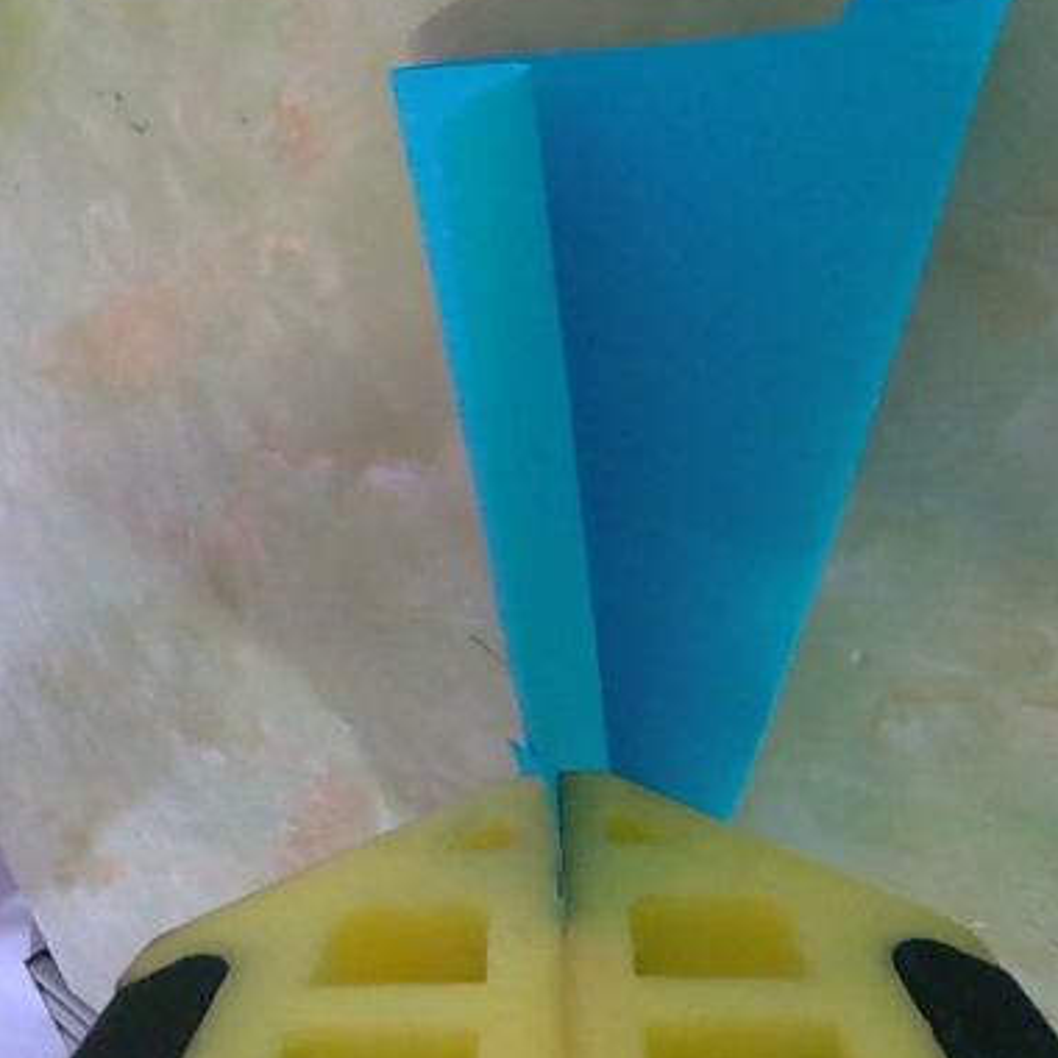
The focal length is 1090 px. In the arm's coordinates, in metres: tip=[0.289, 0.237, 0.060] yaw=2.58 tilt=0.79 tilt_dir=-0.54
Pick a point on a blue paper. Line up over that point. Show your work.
Blue paper: pixel (677, 235)
Spot straight below the gripper: (851, 591)
Gap right in the image ≈ -0.018 m
Gap up in the image ≈ 0.041 m
Image right, in the arm's axes = (cos(yaw), sin(yaw)) = (cos(2.58), sin(2.58)) = (-0.846, 0.533)
Image up, in the arm's axes = (-sin(yaw), cos(yaw)) = (-0.533, -0.846)
Move = gap right · image right + gap up · image up = -0.018 · (-0.846, 0.533) + 0.041 · (-0.533, -0.846) = (-0.007, -0.044) m
New position = tip + move = (0.289, 0.237) + (-0.007, -0.044) = (0.282, 0.193) m
Length of the move = √((-0.007)² + (-0.044)²) = 0.045 m
Lined up to begin with (within 0.02 m)? 0.045 ≥ 0.02, so no
